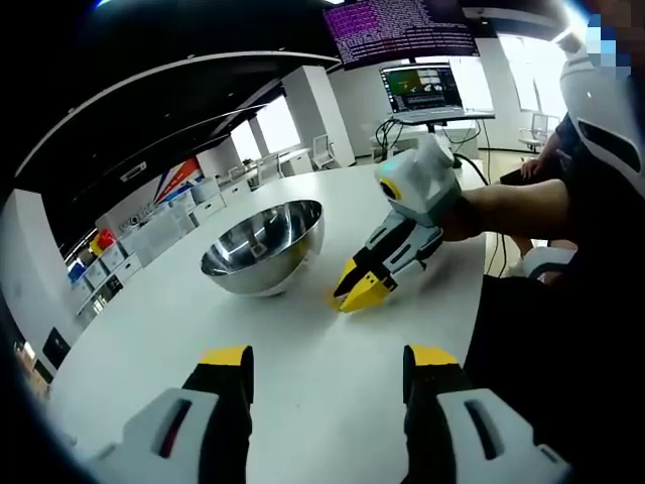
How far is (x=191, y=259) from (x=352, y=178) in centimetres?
62.4

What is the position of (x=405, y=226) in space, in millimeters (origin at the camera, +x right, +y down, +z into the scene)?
(88, -23, 234)

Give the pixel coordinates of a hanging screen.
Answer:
(401, 28)

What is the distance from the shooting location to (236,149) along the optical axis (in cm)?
600.0

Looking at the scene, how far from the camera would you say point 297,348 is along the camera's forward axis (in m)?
0.216

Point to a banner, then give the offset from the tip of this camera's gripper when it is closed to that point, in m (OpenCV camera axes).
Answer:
[176, 179], offset (-5.175, -2.286, 5.480)

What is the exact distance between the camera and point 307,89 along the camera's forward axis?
3.452 meters

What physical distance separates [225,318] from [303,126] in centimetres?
472.3

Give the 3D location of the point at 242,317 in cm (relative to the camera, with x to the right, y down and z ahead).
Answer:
(-13.0, 10.6, 28.7)

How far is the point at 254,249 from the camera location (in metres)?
0.337

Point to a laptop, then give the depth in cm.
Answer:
(422, 90), 66.4 cm

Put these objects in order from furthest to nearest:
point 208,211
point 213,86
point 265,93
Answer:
point 265,93 > point 213,86 > point 208,211

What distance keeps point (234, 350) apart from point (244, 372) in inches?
0.58

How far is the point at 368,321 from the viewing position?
22.1cm

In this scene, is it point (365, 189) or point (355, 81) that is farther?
point (355, 81)

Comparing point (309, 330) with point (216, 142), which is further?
point (216, 142)

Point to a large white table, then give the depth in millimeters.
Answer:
[303,402], 157 millimeters

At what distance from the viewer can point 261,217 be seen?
365 mm

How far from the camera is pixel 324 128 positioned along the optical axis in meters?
3.875

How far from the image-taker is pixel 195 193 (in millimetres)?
2081

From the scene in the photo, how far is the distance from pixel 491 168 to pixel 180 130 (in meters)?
6.526
